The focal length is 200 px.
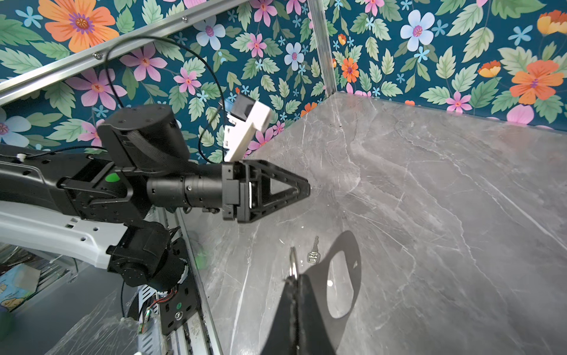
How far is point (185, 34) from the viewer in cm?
54.7

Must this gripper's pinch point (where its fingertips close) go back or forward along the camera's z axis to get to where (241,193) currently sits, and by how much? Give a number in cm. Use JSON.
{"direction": "forward", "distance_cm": 12.7}

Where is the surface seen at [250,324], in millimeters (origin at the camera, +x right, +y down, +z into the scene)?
(-77, 236, 327)

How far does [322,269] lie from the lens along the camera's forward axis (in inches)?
13.86

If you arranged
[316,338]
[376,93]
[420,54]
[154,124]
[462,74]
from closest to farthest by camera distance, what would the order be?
[316,338] < [154,124] < [462,74] < [420,54] < [376,93]

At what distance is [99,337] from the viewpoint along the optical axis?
38.9 centimetres

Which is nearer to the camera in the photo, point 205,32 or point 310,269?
point 310,269

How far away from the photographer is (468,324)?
251 mm

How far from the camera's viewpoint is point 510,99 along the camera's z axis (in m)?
0.45

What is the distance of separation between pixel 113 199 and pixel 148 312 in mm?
287

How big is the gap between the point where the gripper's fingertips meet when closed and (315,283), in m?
0.28

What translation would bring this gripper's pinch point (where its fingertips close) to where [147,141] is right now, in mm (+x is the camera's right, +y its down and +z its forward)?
(-148, -78, 103)

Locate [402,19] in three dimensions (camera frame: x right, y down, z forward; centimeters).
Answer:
(28.0, -38.3, 53.6)

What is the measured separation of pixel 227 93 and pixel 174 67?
0.16 meters

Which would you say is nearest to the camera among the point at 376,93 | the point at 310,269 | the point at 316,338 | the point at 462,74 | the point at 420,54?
the point at 316,338

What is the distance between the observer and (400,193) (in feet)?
1.35

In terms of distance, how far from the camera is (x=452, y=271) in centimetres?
29.4

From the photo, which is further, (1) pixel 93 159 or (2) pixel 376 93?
(2) pixel 376 93

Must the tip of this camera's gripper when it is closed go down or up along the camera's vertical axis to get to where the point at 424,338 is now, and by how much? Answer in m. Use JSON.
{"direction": "down", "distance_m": 0.151}

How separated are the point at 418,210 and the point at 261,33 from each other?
0.67 meters

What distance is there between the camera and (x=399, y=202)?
397mm

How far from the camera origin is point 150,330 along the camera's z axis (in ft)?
1.20

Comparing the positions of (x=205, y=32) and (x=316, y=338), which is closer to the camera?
(x=316, y=338)

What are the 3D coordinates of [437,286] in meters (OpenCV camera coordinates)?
(0.201, 0.155, 0.287)

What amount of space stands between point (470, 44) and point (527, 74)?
0.12m

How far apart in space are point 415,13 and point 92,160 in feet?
2.34

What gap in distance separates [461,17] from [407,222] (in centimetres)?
45.0
